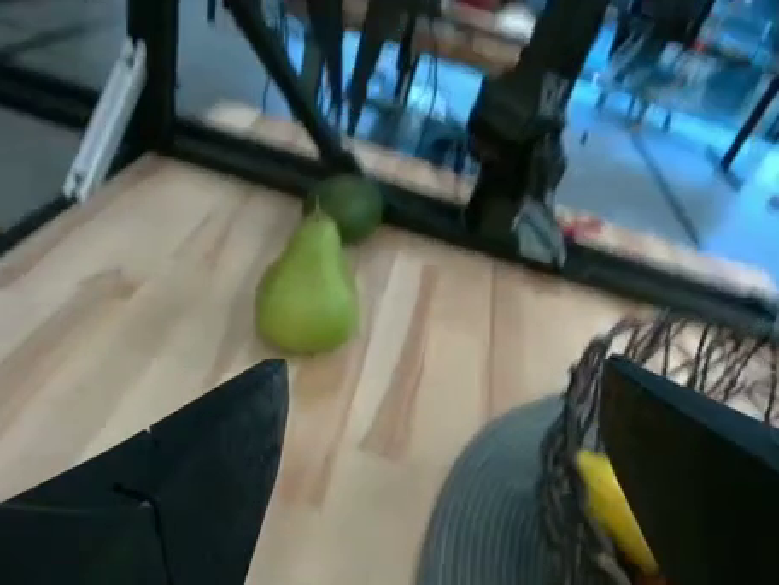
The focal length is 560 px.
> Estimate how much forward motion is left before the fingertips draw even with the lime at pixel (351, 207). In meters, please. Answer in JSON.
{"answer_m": 0.401}
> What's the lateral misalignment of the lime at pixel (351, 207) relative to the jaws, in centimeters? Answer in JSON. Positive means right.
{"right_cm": -6.0}
